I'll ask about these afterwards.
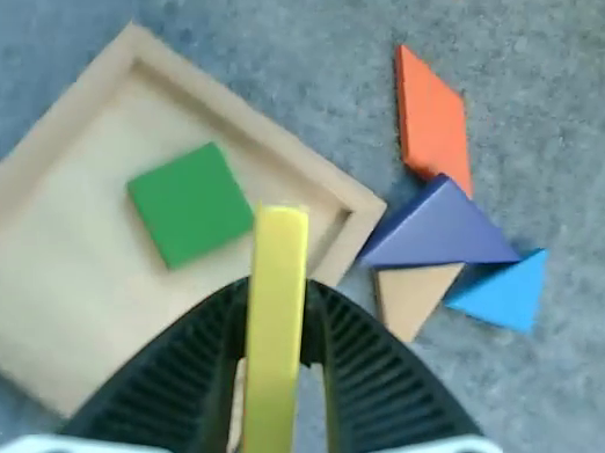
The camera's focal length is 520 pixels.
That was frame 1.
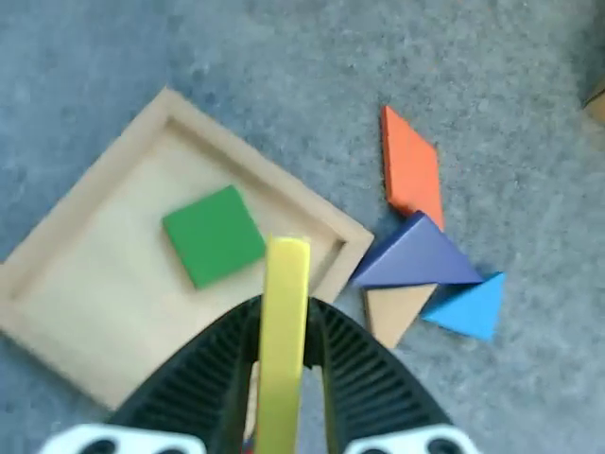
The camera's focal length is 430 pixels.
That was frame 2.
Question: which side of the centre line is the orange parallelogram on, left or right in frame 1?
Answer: right

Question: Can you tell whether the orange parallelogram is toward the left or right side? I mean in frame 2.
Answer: right

